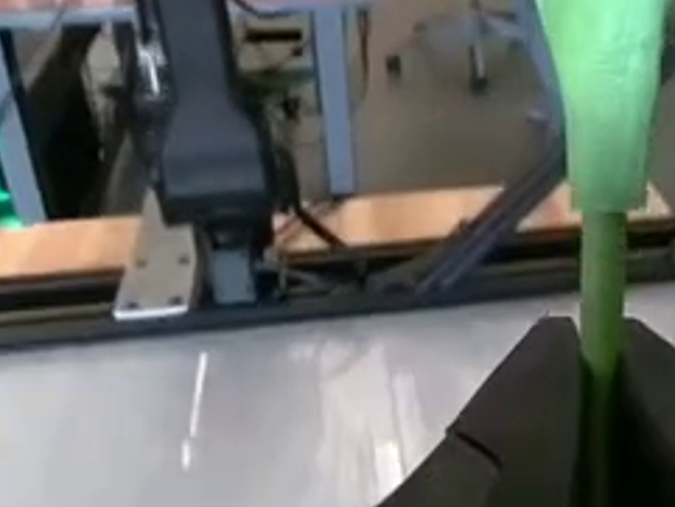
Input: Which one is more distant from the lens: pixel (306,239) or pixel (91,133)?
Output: pixel (91,133)
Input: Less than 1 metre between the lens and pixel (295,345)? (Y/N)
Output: Y
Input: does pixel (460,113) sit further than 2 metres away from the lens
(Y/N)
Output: Y
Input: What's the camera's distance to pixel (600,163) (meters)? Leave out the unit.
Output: 0.087
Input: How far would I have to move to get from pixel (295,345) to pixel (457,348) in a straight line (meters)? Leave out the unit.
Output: 0.112
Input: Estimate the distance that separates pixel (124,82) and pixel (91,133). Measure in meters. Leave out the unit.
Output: 0.414
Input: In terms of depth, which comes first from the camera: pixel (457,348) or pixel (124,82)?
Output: pixel (457,348)
